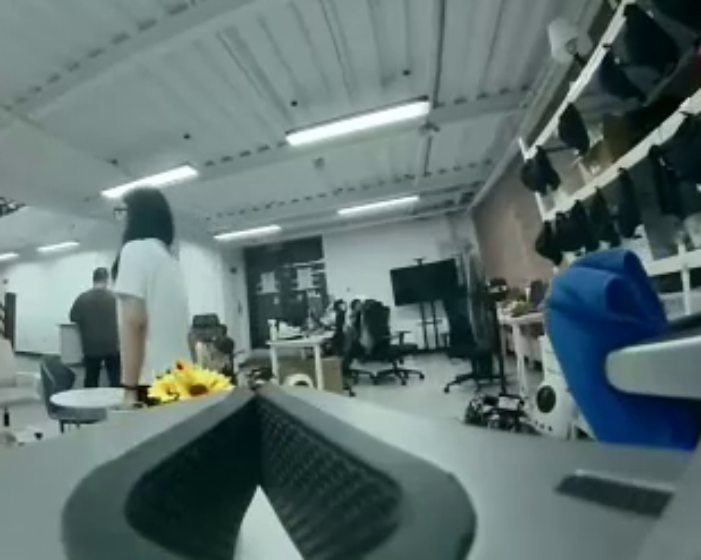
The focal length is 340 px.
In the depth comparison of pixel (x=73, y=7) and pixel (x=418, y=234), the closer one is pixel (x=73, y=7).
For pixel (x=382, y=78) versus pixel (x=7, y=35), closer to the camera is pixel (x=7, y=35).
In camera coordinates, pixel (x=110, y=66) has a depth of 155 cm.
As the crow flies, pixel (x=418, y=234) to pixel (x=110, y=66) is 456 cm.
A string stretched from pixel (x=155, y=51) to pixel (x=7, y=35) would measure 106 cm.
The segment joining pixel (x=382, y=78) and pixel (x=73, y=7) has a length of 239 cm.
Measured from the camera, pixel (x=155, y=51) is 155 cm away.
